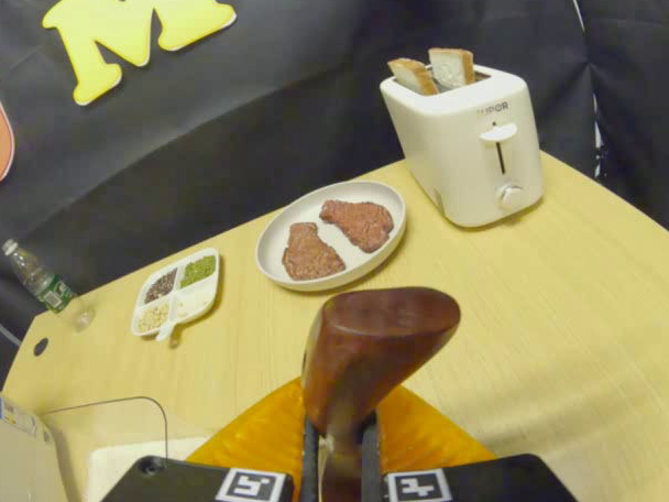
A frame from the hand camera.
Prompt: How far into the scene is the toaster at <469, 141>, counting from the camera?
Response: 29.7 cm.

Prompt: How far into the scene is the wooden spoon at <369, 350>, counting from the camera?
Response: 7.2 cm.

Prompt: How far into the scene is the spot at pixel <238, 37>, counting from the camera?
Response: 51.3 cm.

